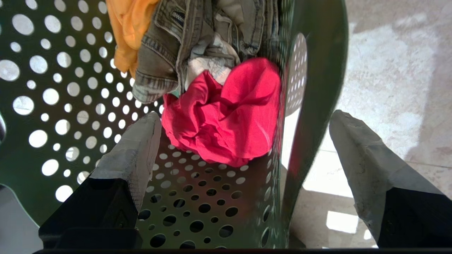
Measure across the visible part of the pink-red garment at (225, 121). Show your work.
Physical size ≈ 13.9 cm
Edge pixels: (215, 81), (238, 166)
Size in pixels = √((238 - 215)² + (166 - 81)²) = 88 px
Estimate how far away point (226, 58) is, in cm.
35.6
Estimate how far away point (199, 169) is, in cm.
37.5
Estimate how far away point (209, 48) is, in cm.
36.8
